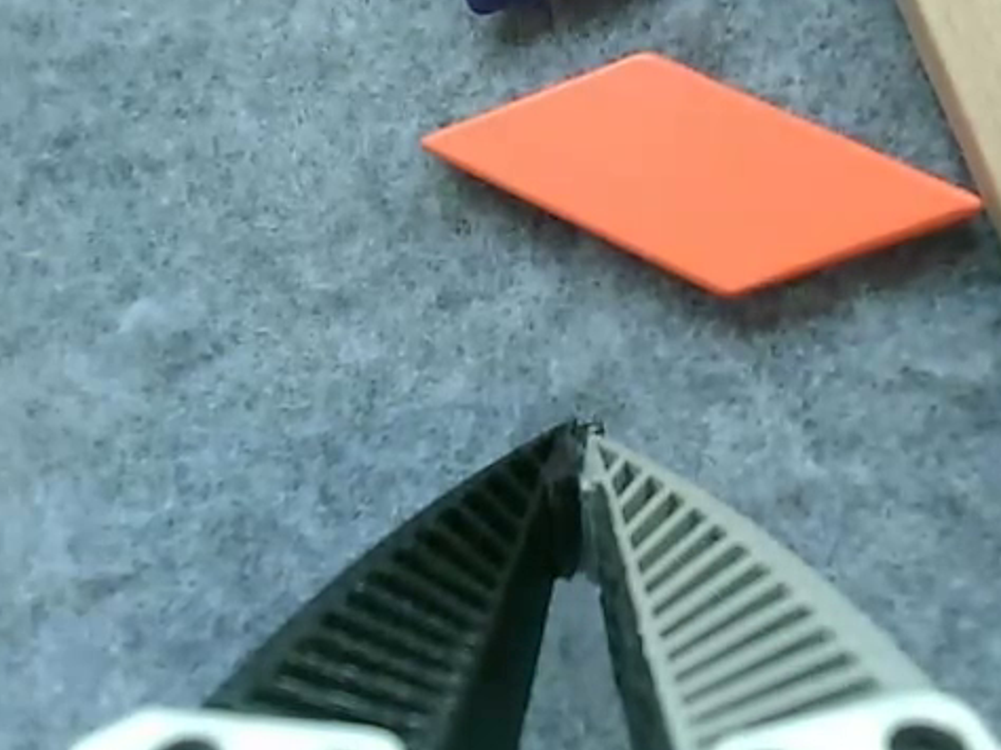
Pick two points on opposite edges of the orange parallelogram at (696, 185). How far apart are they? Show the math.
True span ≈ 2.5 cm
Edges: (662, 265), (738, 91)
Span in pixels = √((738 - 662)² + (265 - 91)²) = 190 px
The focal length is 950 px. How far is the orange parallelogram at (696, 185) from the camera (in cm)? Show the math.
Depth = focal length × true span / span in pixels = 950 × 2.5 / 190 = 12.5 cm
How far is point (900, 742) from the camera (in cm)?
7.3
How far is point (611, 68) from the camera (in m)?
0.13
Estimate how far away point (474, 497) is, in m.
0.11
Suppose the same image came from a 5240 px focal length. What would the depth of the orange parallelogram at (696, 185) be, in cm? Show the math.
Depth = focal length × true span / span in pixels = 5240 × 2.5 / 190 = 68.9 cm
